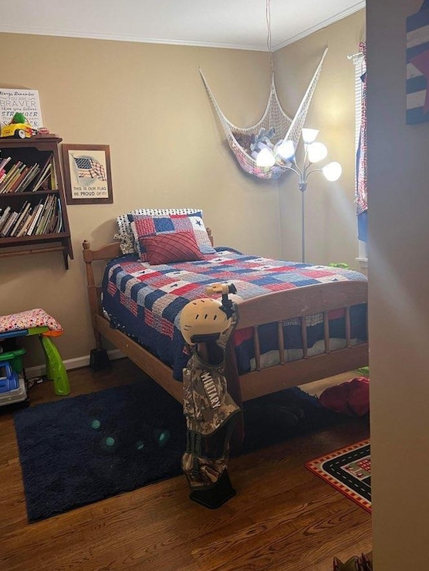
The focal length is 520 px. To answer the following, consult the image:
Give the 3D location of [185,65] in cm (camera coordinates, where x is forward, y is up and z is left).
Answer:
(421, 177, 23)

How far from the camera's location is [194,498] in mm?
2154

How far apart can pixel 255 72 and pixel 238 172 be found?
34.6 inches

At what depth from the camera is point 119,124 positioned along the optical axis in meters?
4.01

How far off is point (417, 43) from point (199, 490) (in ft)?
6.04

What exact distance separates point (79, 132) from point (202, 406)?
2603 millimetres

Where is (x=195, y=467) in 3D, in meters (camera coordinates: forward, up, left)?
(2.12, -0.75, 0.08)

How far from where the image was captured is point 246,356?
7.74ft

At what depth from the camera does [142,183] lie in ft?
13.6

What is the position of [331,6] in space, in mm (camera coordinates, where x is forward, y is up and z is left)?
(3589, 1917, -803)

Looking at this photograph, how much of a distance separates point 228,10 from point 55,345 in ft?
8.89

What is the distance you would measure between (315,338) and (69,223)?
2230 millimetres

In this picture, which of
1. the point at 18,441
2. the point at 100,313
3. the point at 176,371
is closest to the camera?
the point at 176,371

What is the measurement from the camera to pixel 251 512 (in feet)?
6.72

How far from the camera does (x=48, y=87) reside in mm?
3736

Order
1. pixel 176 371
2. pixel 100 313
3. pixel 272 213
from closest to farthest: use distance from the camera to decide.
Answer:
pixel 176 371 → pixel 100 313 → pixel 272 213

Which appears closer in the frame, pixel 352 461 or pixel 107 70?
pixel 352 461

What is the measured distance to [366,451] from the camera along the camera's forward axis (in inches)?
96.5

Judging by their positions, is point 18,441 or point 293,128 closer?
point 18,441

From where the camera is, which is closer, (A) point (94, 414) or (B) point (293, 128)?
(A) point (94, 414)

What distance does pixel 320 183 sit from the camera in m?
4.22

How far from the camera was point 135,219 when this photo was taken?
155 inches

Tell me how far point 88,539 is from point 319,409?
4.77ft
